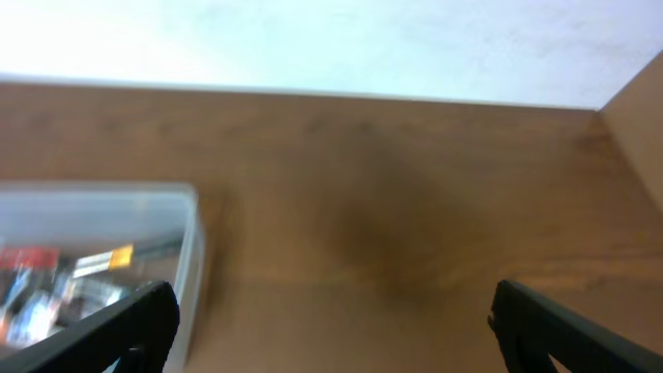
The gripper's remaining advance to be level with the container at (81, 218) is 10.5 in.
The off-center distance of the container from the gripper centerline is 11.5 in to the left.
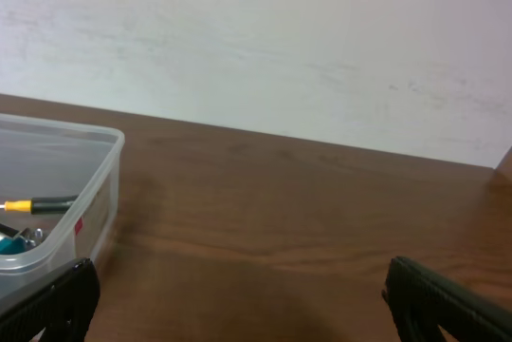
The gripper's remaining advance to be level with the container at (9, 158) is 9.1 in.
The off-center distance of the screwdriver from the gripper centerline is 7.9 in to the left.
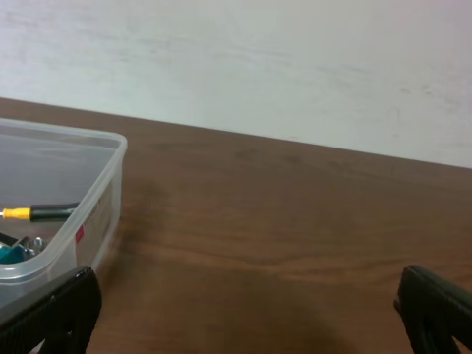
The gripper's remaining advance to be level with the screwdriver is 7.8 in.
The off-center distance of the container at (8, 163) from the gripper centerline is 9.7 in to the left.
